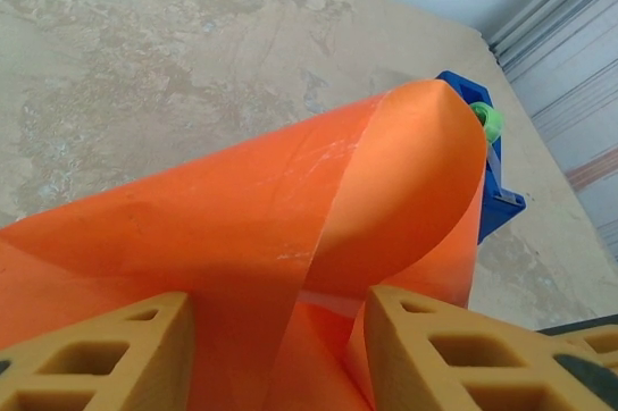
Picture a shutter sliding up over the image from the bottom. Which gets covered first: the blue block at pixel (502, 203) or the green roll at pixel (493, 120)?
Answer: the blue block
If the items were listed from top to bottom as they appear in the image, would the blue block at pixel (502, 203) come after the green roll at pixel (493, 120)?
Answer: yes
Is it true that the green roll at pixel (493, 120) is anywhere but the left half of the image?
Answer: yes
